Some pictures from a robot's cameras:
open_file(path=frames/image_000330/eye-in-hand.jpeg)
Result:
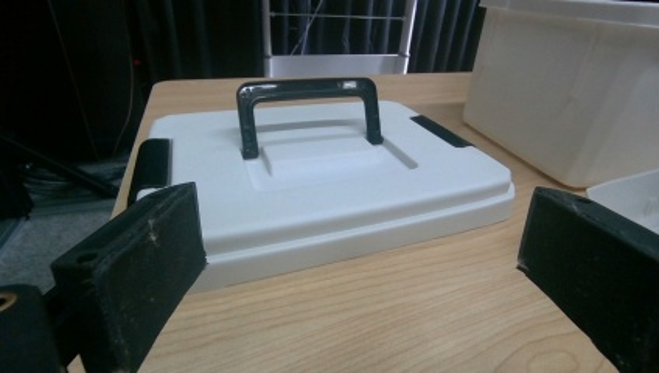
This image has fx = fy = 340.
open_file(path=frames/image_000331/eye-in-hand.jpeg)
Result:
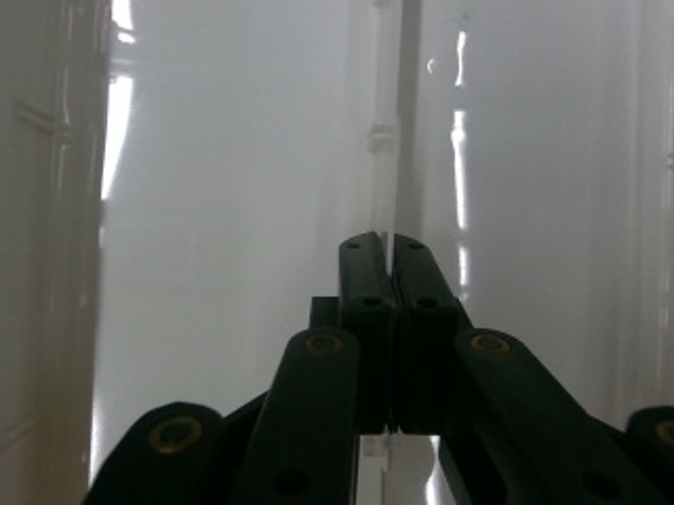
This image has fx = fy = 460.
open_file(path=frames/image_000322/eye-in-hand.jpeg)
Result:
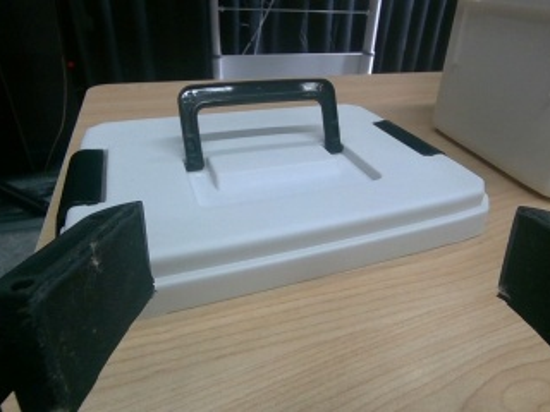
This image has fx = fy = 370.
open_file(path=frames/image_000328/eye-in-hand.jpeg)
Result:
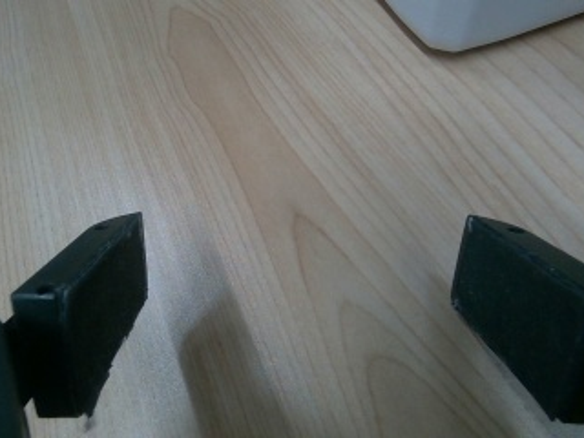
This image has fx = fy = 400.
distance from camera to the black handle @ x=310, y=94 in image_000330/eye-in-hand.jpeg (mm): 239
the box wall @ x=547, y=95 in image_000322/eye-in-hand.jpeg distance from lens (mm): 241
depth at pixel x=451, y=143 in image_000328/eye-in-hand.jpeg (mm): 136
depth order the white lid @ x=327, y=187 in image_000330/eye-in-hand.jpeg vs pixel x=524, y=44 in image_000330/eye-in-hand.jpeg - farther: pixel x=524, y=44 in image_000330/eye-in-hand.jpeg
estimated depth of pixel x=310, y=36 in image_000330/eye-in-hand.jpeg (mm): 1631
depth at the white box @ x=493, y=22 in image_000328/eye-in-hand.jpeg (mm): 142
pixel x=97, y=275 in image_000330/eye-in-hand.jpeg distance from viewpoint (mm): 55
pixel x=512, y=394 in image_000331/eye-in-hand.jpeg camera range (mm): 66
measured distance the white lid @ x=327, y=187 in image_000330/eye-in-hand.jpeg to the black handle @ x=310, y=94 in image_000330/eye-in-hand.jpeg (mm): 79
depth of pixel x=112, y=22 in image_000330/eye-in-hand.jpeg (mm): 1122
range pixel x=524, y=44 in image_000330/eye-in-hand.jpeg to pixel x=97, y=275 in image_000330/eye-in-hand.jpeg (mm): 334
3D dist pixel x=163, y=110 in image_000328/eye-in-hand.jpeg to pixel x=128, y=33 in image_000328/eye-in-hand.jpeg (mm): 56
